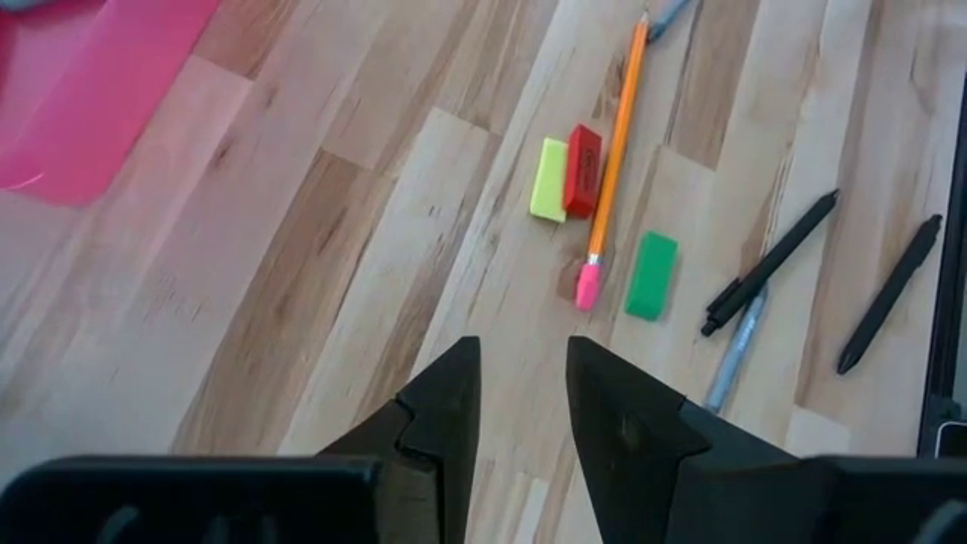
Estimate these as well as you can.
[request] In the camera image, which side of the green eraser at x=651, y=275 is the gripper on: left or right? Format: JSON
[reply] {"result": "left"}
[request] If the green eraser at x=651, y=275 marks the destination, how far should the red eraser at x=582, y=171 travel left/right, up/down and forward/back as the camera sees it? In m, please. Positive means right and up and forward. Format: JSON
[reply] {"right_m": 0.041, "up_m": -0.058, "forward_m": 0.008}
[request] In the wrist camera's frame, what's the left/right, up/down and forward/back translation from the yellow eraser at x=550, y=180 to the green eraser at x=651, y=275? In m, please. Positive means right and up and forward. Format: JSON
[reply] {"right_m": 0.059, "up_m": -0.054, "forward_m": 0.002}
